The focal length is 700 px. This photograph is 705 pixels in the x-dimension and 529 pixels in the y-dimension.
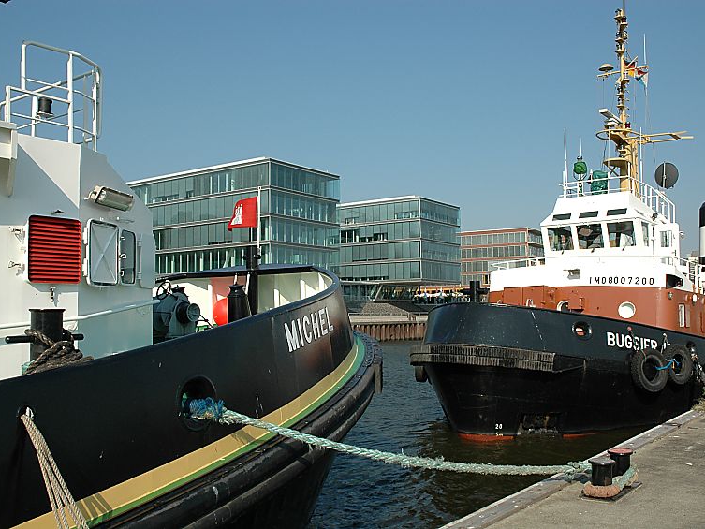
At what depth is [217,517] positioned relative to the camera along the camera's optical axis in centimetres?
412

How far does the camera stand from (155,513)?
3.72m

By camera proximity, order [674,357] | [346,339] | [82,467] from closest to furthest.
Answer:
[82,467]
[346,339]
[674,357]

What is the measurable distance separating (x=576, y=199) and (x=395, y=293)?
56.6 m

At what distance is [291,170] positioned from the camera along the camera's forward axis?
171 feet

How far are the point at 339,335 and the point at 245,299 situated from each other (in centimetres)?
102

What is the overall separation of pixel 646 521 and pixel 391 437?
8425 mm

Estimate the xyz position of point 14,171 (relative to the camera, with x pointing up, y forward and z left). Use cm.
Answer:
(65, 493, 238)

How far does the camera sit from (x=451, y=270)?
2852 inches

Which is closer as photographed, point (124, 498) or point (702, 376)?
point (124, 498)

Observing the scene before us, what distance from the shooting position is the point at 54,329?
4.20 m

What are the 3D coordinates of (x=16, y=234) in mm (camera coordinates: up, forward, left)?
(216, 5063, 2428)

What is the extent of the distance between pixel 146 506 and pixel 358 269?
6858 centimetres

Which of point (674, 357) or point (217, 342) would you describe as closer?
point (217, 342)

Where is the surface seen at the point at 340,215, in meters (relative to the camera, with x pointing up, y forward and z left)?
(5.23, 74.90, 1.31)

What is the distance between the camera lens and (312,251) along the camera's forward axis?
174ft

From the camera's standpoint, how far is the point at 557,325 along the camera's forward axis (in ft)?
36.9

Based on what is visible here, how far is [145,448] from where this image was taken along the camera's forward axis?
3.83 metres

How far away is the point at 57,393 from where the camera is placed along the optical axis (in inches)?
133

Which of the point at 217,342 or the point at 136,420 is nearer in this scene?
the point at 136,420

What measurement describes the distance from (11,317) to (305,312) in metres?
2.22

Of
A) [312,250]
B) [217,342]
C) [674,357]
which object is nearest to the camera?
[217,342]

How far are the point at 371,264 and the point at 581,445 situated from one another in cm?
5959
